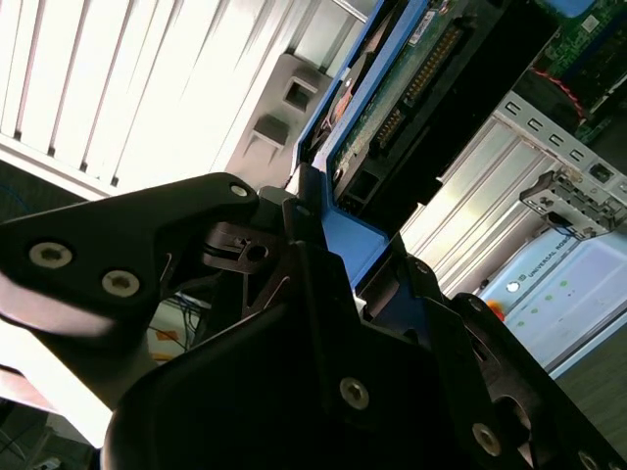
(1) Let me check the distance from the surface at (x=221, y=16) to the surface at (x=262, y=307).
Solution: About 38.7 cm.
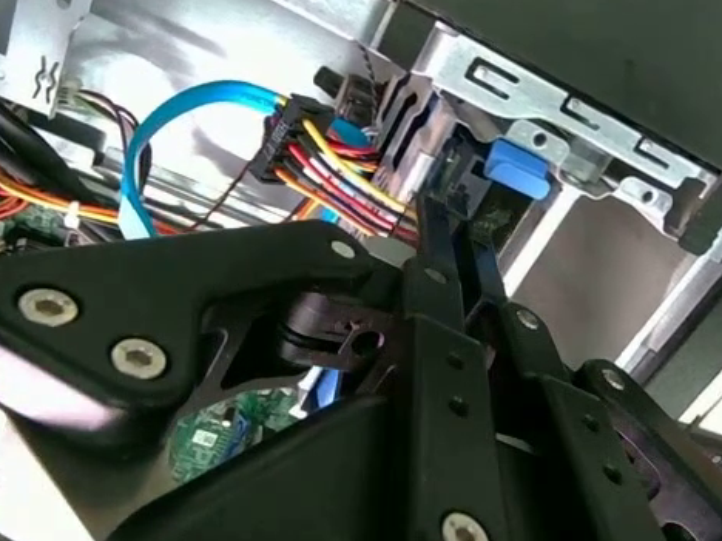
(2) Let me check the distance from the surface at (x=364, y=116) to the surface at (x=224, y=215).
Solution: About 10.7 cm.
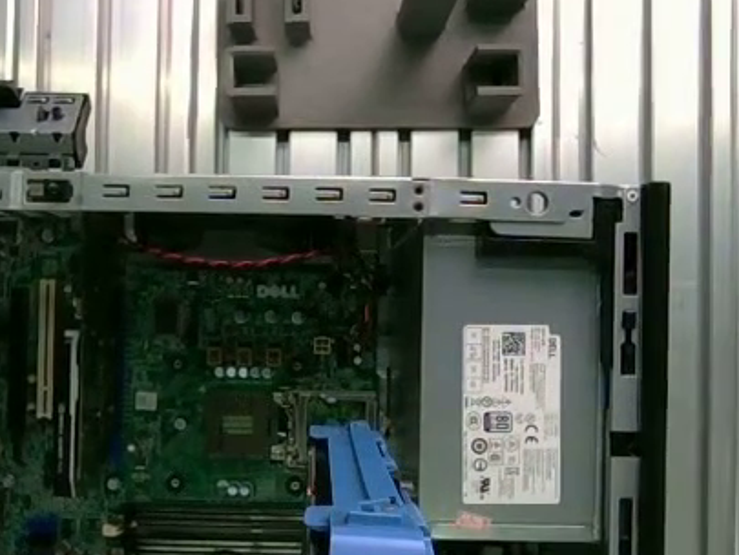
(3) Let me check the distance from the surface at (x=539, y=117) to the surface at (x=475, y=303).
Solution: About 21.3 cm.
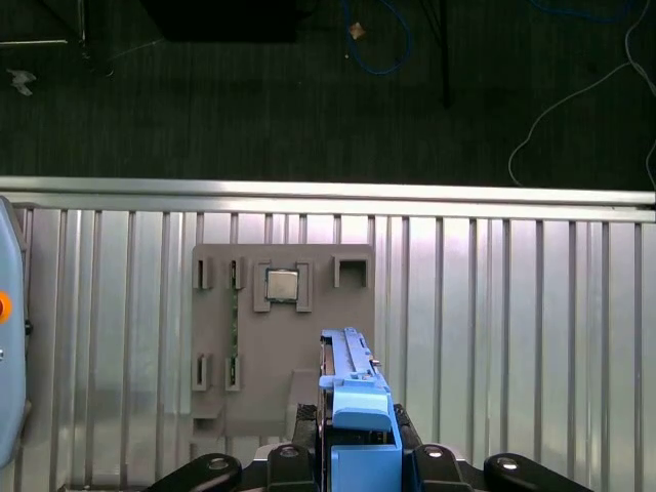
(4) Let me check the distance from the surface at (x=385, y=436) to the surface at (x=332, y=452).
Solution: About 1.8 cm.
